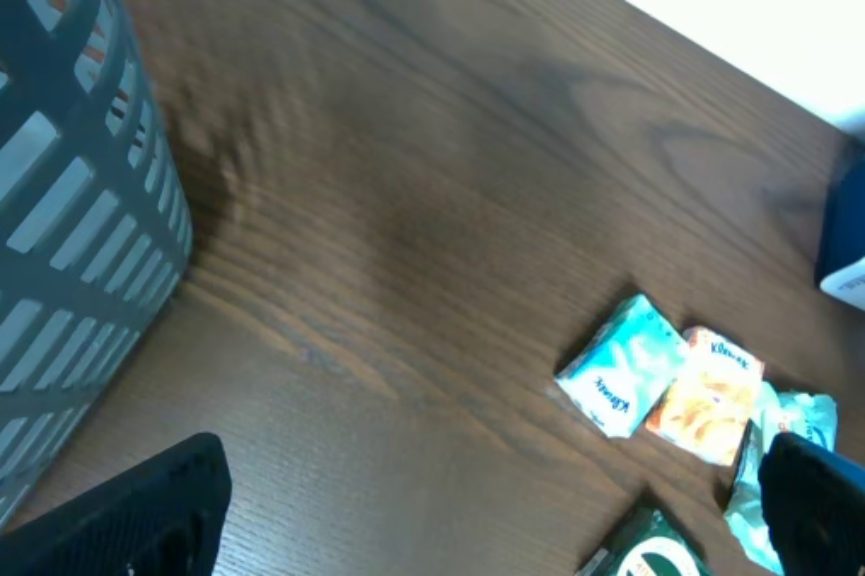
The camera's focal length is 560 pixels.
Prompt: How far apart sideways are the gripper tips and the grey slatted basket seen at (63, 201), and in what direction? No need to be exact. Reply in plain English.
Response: It comes to 5 inches to the left.

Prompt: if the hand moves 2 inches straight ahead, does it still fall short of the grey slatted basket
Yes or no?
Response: Yes.

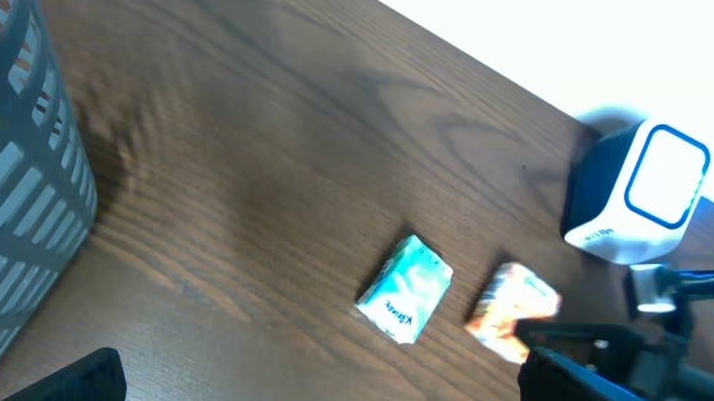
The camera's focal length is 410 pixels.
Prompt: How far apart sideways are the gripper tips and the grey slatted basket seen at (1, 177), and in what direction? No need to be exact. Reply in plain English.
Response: It comes to 6 inches to the left.

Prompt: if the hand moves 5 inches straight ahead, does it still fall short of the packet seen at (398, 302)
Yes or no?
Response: Yes.

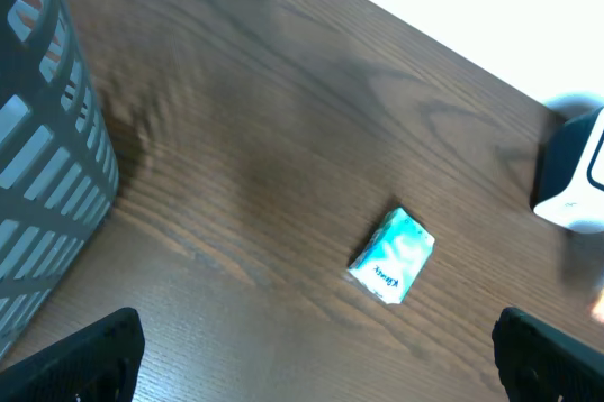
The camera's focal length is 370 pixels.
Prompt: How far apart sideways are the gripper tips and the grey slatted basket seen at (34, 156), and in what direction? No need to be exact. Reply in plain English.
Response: It comes to 6 inches to the left.

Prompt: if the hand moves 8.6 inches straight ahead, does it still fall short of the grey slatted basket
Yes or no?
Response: No.

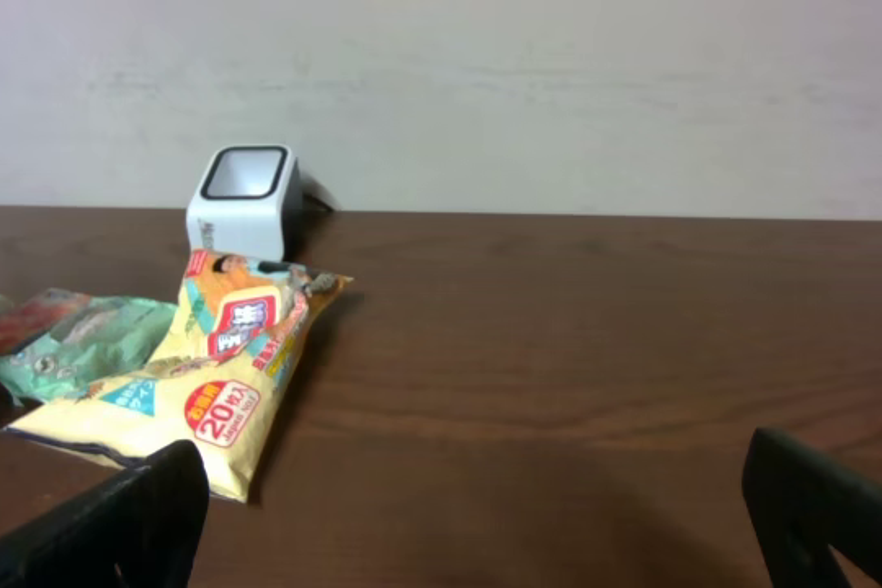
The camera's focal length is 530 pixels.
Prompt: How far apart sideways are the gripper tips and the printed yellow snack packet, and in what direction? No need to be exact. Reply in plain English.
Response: It comes to 6 inches to the left.

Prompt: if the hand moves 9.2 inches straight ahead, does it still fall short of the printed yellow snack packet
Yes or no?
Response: No.

